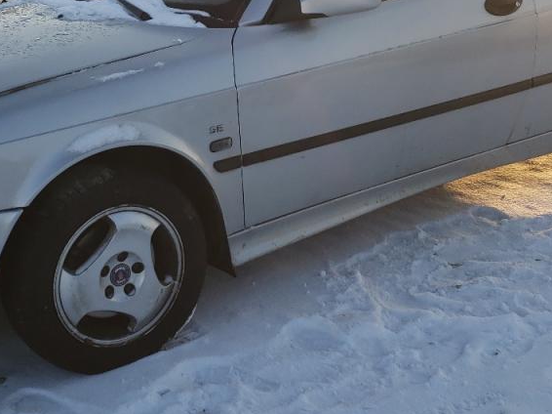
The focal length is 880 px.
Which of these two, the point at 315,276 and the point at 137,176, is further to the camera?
the point at 315,276

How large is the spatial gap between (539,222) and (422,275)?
80 cm

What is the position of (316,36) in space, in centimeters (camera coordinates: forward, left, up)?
(310, -14, 61)

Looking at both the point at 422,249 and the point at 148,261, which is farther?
the point at 422,249

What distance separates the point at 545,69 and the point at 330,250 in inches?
47.9

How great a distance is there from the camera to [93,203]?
263cm

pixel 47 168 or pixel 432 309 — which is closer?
pixel 47 168

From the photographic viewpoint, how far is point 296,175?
3160mm

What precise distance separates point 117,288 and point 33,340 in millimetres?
301

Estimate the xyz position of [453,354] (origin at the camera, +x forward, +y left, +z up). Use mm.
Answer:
(2976, -578, -477)

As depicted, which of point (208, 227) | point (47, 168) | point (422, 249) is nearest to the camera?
point (47, 168)

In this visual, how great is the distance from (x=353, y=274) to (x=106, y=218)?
46.8 inches

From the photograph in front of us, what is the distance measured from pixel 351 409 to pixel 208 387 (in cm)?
45

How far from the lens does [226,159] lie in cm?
294

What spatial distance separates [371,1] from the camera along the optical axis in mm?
3012

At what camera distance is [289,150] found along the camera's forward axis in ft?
10.2

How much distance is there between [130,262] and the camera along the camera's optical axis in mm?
2799

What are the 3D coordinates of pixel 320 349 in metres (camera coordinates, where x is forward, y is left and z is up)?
(3.03, -0.15, -0.47)

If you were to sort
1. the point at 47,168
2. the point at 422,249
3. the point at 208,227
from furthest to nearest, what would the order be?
the point at 422,249
the point at 208,227
the point at 47,168

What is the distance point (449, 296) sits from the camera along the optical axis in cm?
336

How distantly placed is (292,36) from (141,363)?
4.02 ft

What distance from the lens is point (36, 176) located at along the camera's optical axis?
2528mm

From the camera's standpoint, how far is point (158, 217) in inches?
111
